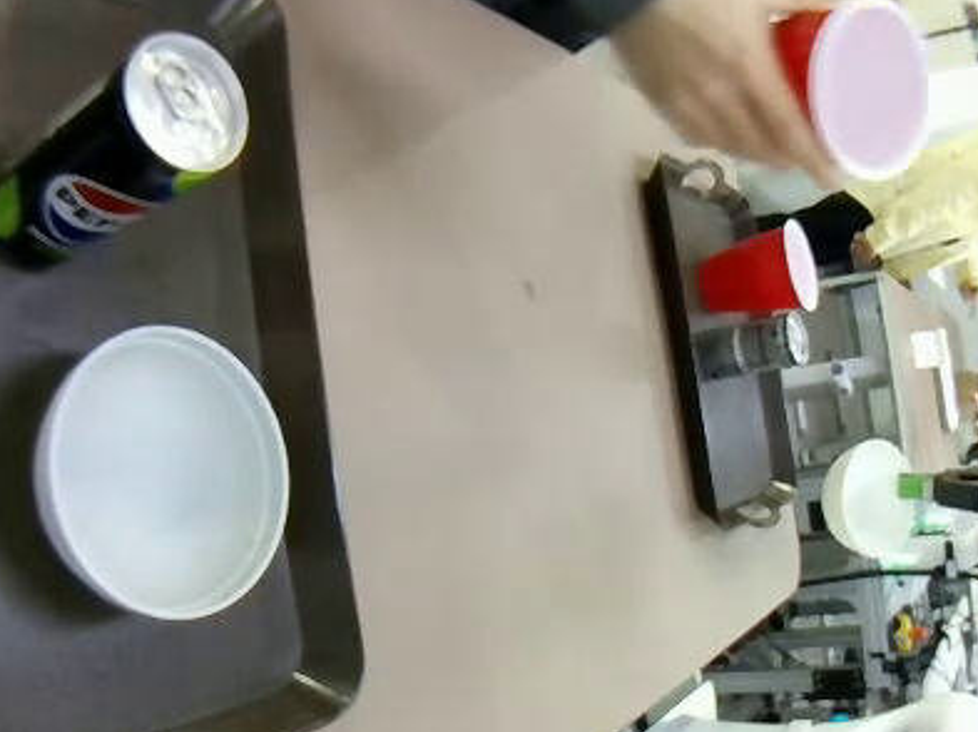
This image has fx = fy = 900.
From this photo, how wide is the red cup at pixel (762, 275)? I need it in mm. Tell me briefly.
Answer: Something like 83 mm.
i need the depth for the white bowl at pixel (160, 454)
I need it in mm. Tell me briefly.
Answer: It's roughly 373 mm from the lens.
For the can at pixel (155, 130) and the red cup at pixel (762, 275), which is farther from the camera? Tell me briefly.
Answer: The red cup is the farther one.
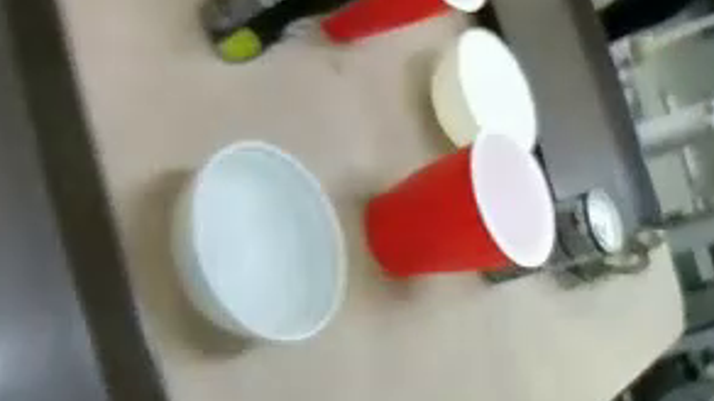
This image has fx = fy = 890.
i need the depth for the white bowl at pixel (260, 238)
I need it in mm. Tell me briefly.
Answer: It's roughly 552 mm from the lens.
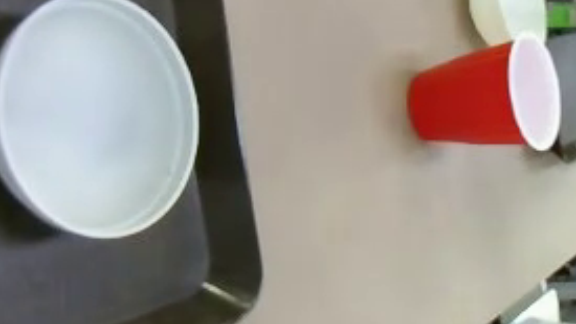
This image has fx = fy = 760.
i need the depth for the white bowl at pixel (91, 116)
I need it in mm. Tell me briefly.
Answer: It's roughly 372 mm from the lens.
